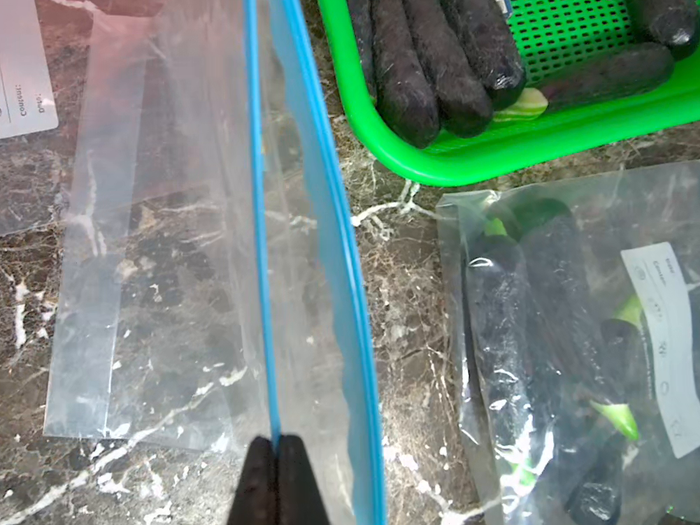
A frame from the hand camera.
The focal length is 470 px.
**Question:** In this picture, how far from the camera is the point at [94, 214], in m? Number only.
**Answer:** 0.300

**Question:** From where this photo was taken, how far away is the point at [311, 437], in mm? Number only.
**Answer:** 289

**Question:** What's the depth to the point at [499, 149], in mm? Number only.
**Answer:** 294

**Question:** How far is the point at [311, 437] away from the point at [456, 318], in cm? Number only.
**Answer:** 14.8

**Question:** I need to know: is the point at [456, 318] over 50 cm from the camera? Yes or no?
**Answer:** No.

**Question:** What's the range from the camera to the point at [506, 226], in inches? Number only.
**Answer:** 14.4

